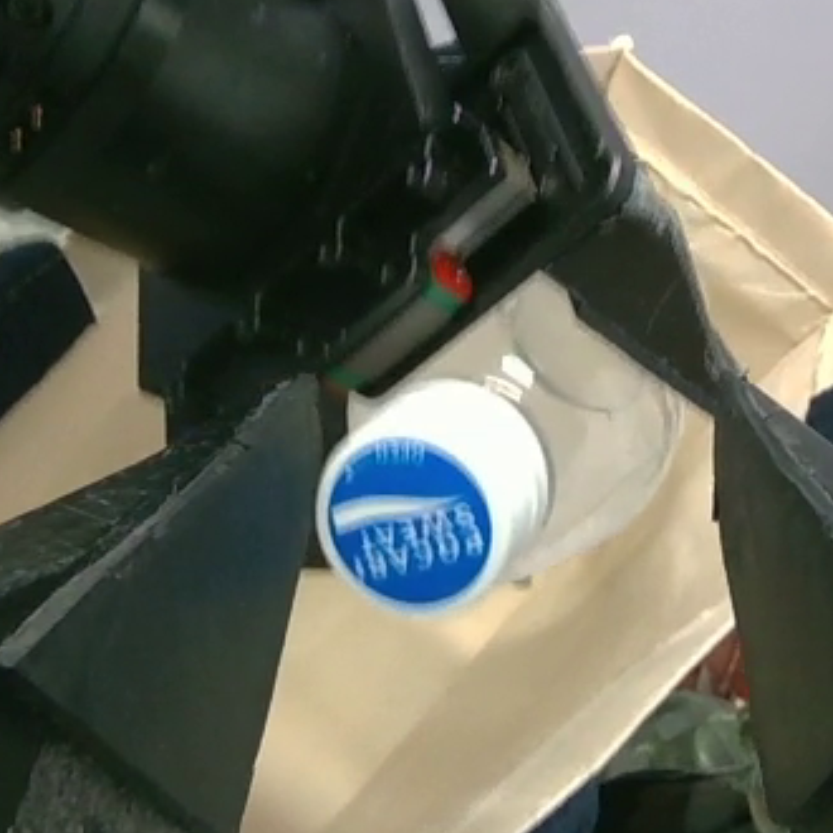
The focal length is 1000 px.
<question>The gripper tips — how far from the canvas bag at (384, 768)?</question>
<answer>34.0 cm.</answer>
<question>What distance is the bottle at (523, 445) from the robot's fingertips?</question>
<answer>0.9 cm.</answer>
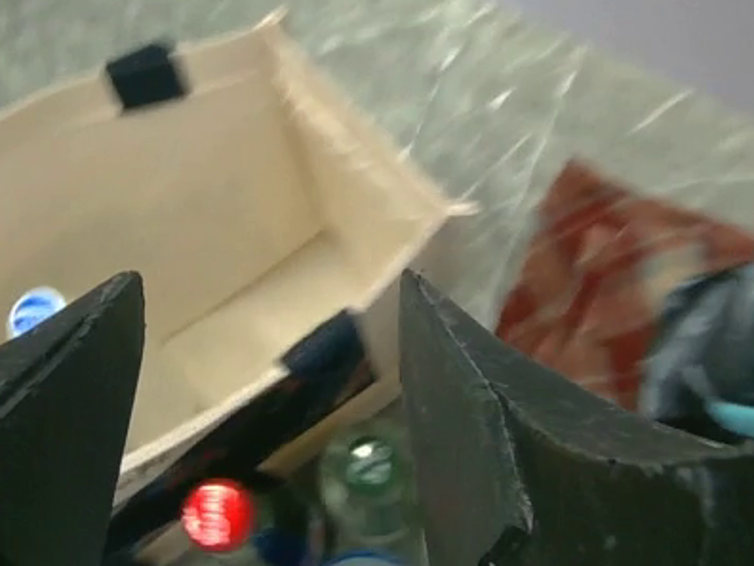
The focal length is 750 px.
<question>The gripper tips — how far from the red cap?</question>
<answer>17.3 cm.</answer>
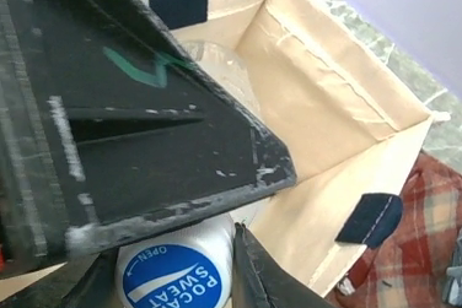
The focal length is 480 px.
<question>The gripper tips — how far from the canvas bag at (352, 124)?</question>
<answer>23.1 cm.</answer>
